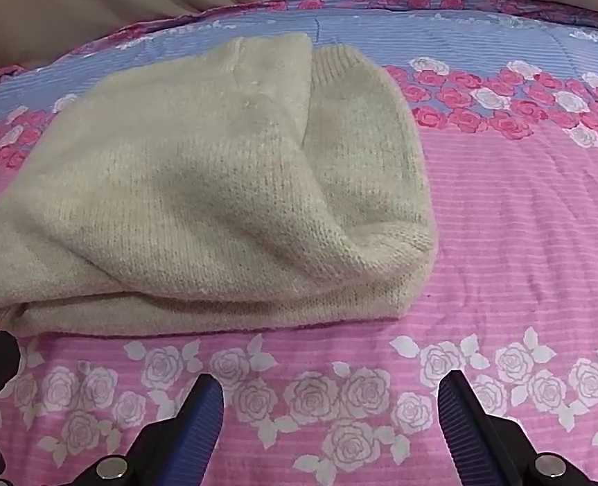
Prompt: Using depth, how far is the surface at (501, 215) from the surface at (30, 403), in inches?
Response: 12.3 in

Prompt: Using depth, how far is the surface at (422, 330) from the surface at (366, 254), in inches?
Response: 3.0 in

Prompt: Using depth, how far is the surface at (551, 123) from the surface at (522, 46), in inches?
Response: 6.0 in

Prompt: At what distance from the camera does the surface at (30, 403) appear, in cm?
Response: 20.1 cm

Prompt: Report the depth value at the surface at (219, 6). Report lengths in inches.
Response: 22.0 in

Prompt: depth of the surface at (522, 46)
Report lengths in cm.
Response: 40.8 cm

